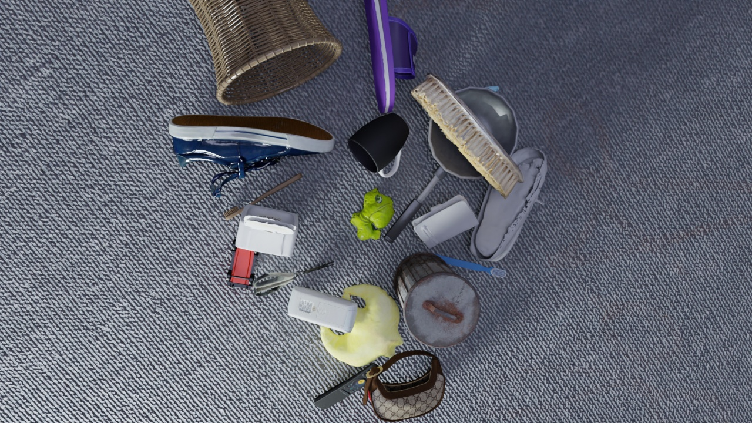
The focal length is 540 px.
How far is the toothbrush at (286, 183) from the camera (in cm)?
102.9
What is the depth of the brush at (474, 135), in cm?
98.9
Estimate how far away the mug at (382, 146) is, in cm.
102.7
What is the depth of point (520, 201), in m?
1.03
